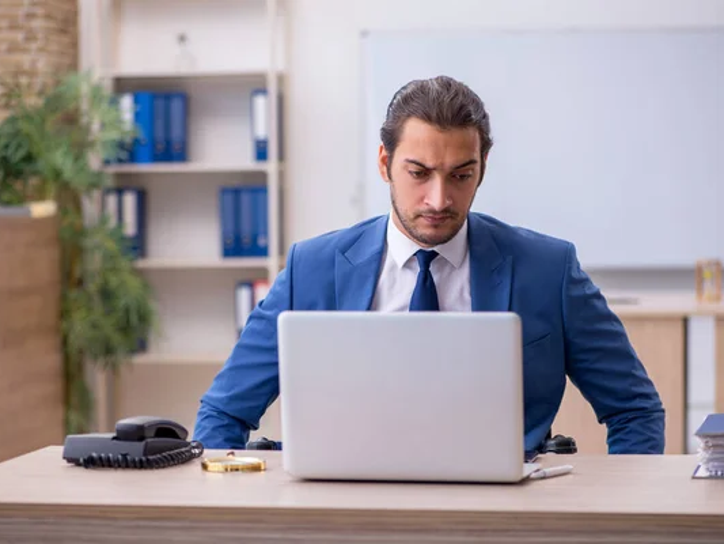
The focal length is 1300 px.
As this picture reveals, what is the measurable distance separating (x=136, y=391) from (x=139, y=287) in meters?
0.86

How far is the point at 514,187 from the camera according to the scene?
6005 mm

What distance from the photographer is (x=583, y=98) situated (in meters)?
5.97

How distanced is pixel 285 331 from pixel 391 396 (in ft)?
0.64

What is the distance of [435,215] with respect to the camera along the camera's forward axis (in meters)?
2.63

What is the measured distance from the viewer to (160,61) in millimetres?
6241

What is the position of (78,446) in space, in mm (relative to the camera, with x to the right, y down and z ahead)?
(-502, 308, 2288)

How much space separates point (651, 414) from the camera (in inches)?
107

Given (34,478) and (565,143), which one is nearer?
(34,478)

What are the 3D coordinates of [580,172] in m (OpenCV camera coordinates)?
(1.01, -0.46, 5.99)

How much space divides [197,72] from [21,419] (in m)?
1.74

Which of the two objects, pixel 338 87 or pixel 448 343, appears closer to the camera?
pixel 448 343

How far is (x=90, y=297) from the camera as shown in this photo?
580 centimetres

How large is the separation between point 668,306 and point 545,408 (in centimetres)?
278

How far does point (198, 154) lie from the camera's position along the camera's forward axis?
20.5 feet

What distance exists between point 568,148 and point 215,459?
157 inches

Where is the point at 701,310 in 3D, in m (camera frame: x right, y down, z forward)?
(1.37, 0.16, 5.24)

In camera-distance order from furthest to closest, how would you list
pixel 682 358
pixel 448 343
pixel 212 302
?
pixel 212 302 > pixel 682 358 > pixel 448 343

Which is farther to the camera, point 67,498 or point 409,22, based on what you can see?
point 409,22

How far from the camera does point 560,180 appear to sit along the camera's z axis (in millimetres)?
6001

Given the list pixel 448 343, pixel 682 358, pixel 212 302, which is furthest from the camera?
pixel 212 302

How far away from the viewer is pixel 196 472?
2.23 meters

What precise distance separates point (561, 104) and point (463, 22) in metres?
0.60
